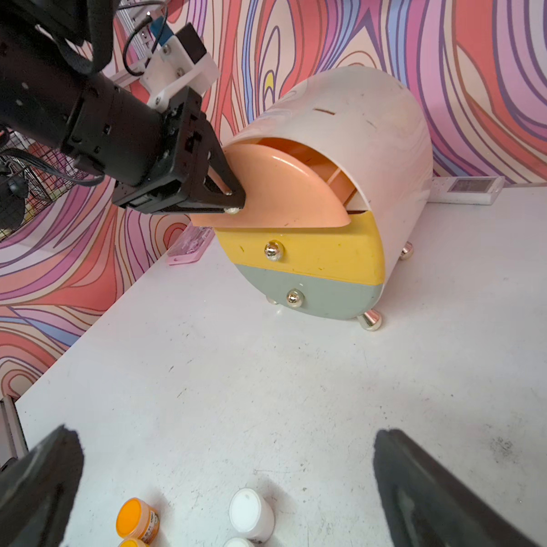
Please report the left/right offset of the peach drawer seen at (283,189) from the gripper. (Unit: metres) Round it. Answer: right: 0.04
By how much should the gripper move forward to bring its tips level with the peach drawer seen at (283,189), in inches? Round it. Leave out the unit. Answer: 9
